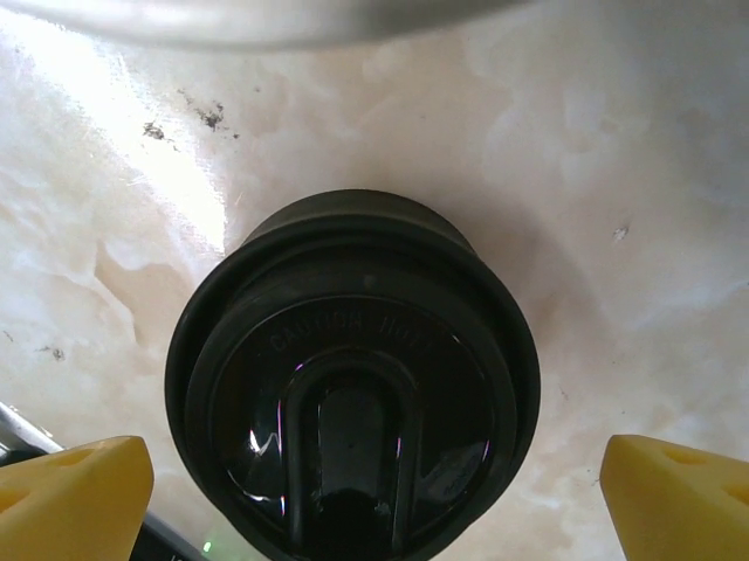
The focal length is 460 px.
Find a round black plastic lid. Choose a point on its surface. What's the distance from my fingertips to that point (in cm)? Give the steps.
Where the fingertips would meet: at (377, 459), depth ≈ 9.3 cm
Round black plastic lid: at (355, 388), depth ≈ 9.4 cm
Forward = object depth - fingertip depth = 9.4 - 9.3 = 0.1 cm
Right of the fingertips ≈ -0.5 cm
Down from the fingertips ≈ -1.4 cm
Distance = sqrt(forward^2 + right^2 + down^2) = sqrt(0.1^2 + (-0.5)^2 + (-1.4)^2) = 1.5 cm
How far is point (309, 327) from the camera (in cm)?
9.2
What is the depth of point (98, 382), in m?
0.16
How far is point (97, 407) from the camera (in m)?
0.17
